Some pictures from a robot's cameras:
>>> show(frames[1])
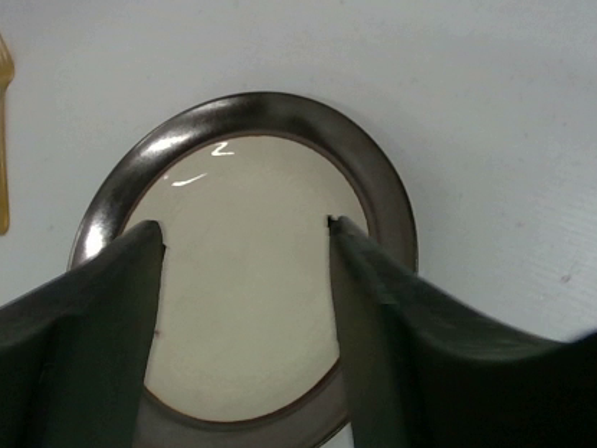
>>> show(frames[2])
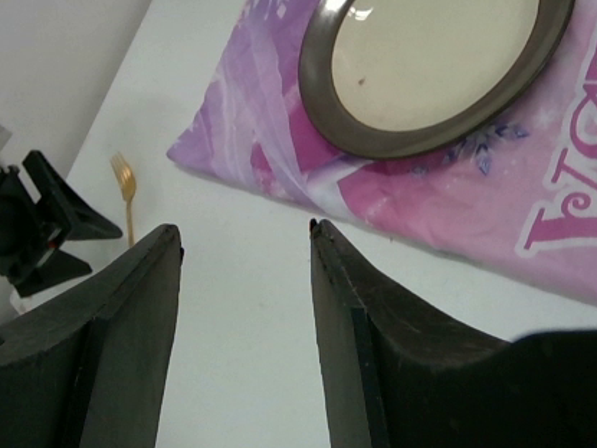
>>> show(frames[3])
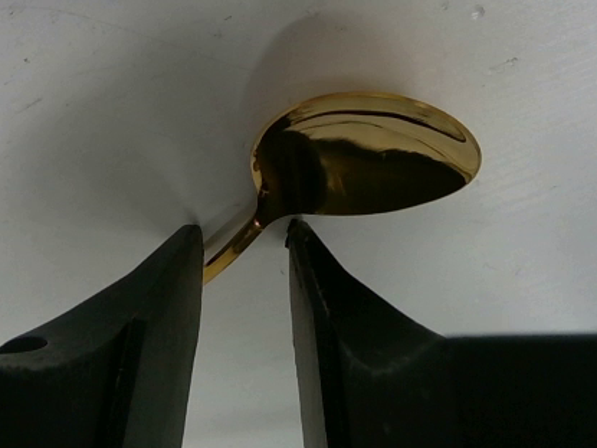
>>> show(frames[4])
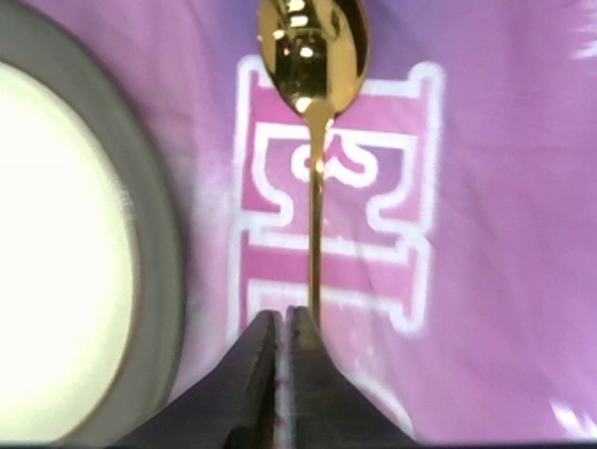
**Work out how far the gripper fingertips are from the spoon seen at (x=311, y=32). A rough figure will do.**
14 centimeters

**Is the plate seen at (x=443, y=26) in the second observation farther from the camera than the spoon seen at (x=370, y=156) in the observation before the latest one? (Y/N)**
Y

